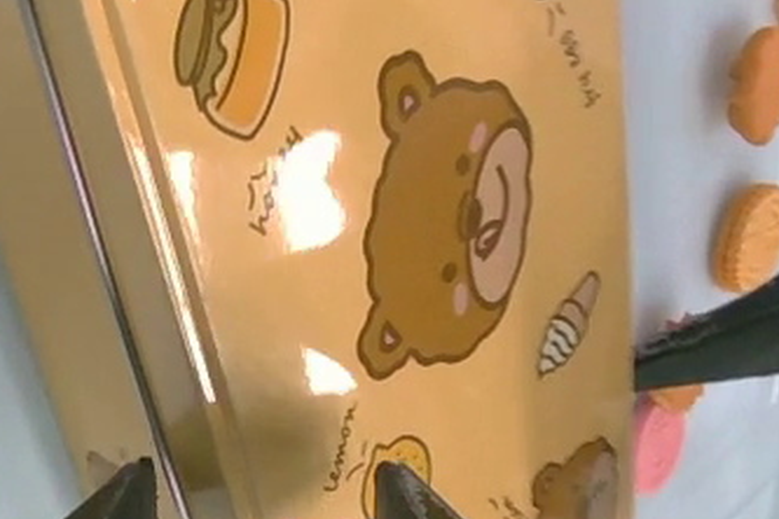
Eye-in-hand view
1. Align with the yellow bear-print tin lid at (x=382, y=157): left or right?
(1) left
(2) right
(2) right
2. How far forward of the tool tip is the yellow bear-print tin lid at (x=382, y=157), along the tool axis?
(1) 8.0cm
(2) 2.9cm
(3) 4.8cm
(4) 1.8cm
(3) 4.8cm
